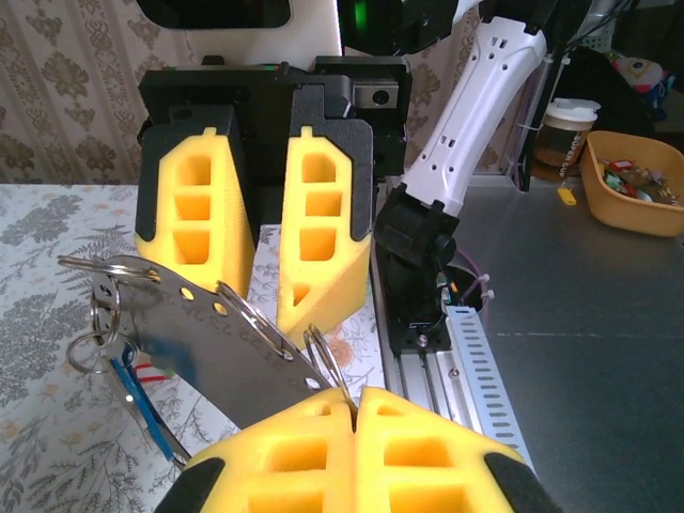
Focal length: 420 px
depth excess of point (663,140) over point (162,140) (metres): 0.668
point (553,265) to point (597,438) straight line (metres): 0.263
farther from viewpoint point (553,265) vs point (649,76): point (649,76)
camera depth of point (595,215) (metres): 0.697
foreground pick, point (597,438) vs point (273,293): point (597,438)
